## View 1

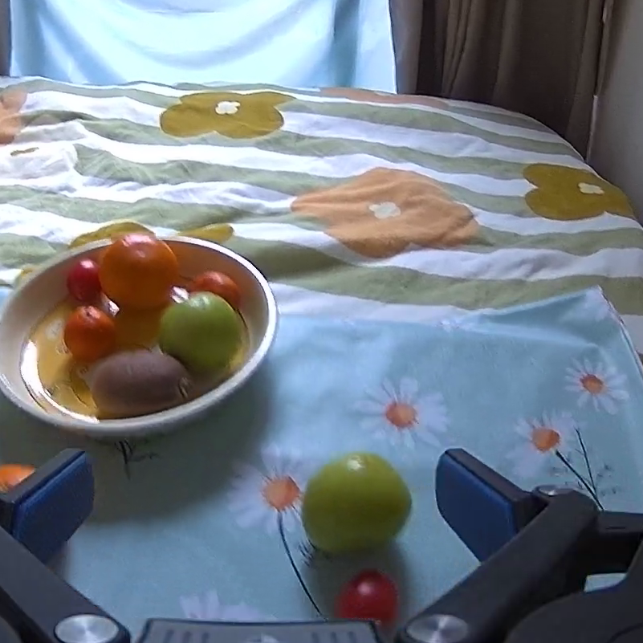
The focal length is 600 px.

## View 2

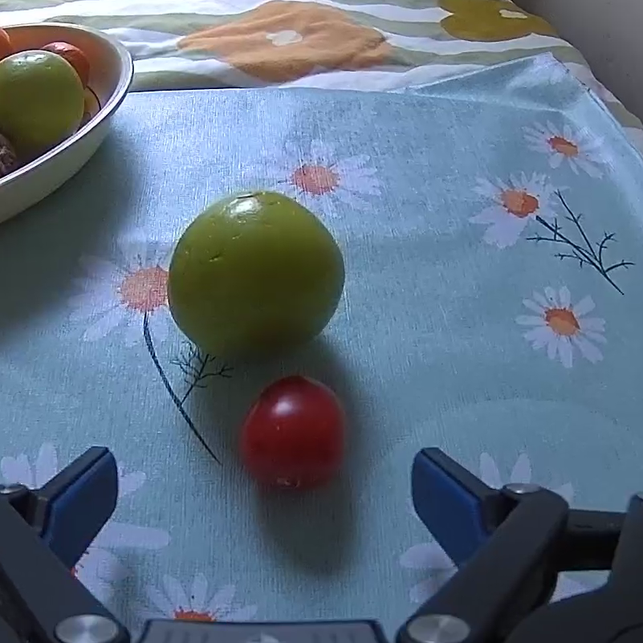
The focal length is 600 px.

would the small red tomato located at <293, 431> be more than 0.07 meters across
Nope

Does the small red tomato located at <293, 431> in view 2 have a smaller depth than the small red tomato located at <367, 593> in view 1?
Yep

